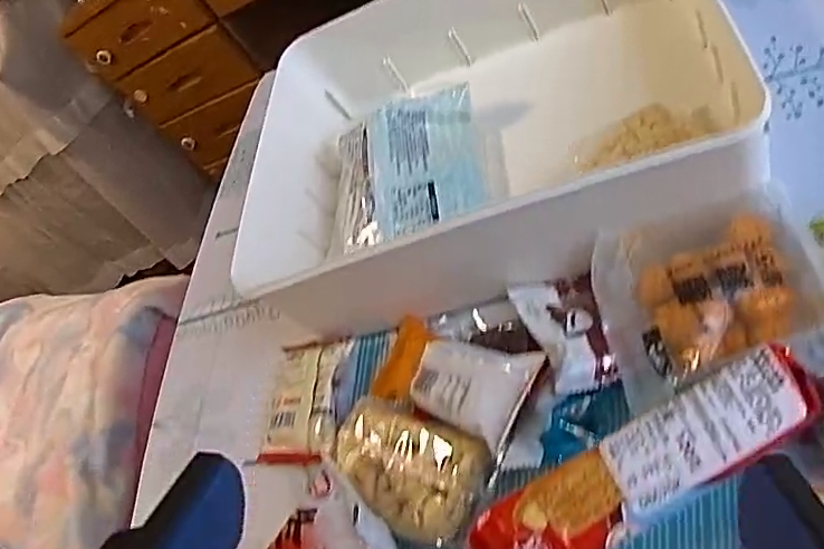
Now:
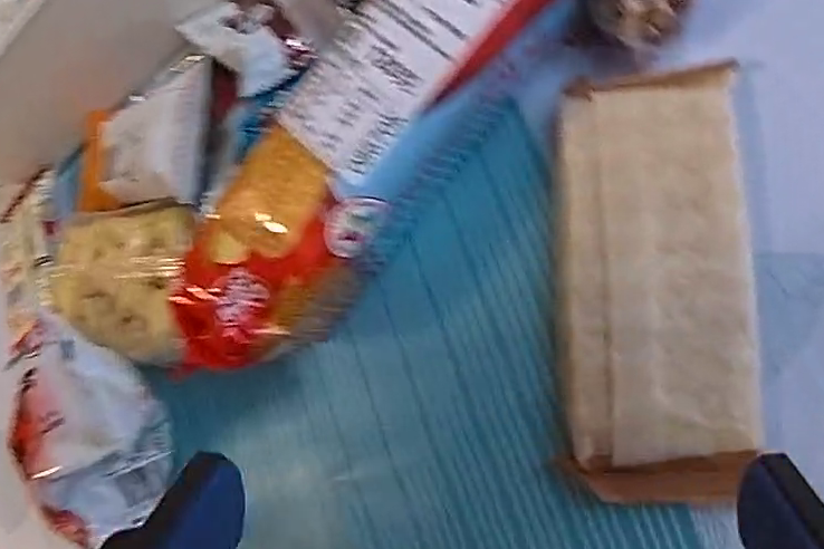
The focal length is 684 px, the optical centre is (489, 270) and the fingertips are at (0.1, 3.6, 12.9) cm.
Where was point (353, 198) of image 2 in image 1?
[632, 521]
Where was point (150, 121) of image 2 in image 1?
[481, 381]
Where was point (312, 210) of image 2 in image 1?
[602, 517]
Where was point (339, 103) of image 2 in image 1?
[646, 458]
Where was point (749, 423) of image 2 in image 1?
out of view
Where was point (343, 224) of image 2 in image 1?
[619, 534]
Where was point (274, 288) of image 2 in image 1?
out of view
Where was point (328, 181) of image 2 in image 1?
[621, 505]
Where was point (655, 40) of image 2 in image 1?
out of view
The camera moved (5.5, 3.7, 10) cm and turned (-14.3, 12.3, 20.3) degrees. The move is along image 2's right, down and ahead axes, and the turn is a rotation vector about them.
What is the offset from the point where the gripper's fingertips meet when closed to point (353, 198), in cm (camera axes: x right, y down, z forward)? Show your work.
Match in image 1: (632, 521)
Lens distortion: too large to triangulate
Depth ≈ 17.7 cm
Right of the camera = (x - centre x) · depth / focal length = (353 - 489) · 17.7 / 684 = -3.5 cm
Down from the camera = (y - centre y) · depth / focal length = (198 - 270) · 17.7 / 684 = -1.9 cm
From the fingertips = (right, down, depth) - fingertips = (-3.5, -1.9, 17.7) - (0.1, 3.6, 12.9) = (-3.6, -5.5, 4.8) cm
Is that point where the fingertips would close? no
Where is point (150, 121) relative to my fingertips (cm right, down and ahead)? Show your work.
Match in image 1: (481, 381)
Lens distortion: too large to triangulate
Depth ≈ 22.1 cm
Right of the camera ≈ -12.3 cm
Down from the camera ≈ -5.4 cm
From the fingertips = (right, down, depth) - fingertips = (-12.3, -5.4, 22.1) - (0.1, 3.6, 12.9) = (-12.4, -9.0, 9.2) cm
Is that point where the fingertips would close? no
